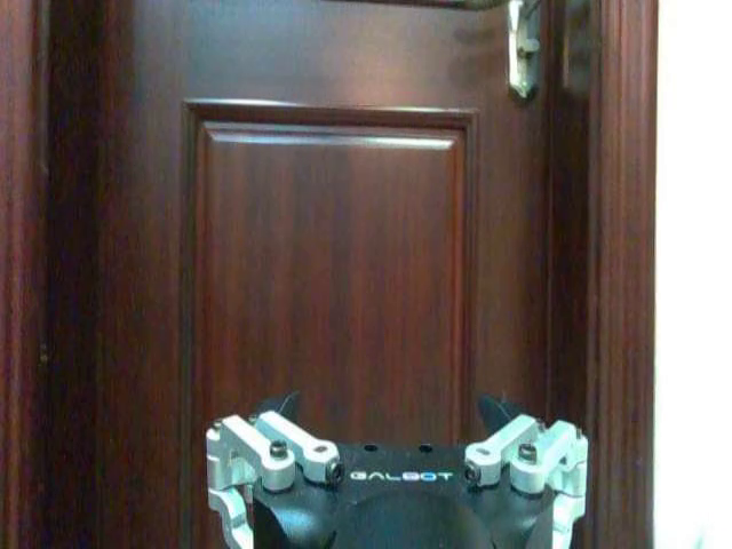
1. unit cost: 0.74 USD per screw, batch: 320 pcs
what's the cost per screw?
Each screw costs 0.74 USD.
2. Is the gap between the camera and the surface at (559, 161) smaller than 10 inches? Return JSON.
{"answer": false}
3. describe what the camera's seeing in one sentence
A black and silver robot gripper is in front of a dark reddish-brown wooden door with a raised panel, a metal handle near the top right and a bright white area along the right edge.
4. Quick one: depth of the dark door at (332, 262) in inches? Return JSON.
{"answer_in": 23.0}
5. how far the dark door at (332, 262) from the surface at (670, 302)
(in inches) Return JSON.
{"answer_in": 18.7}
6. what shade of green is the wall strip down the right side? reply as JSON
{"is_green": false, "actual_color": "white"}
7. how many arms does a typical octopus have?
A typical octopus has eight arms.
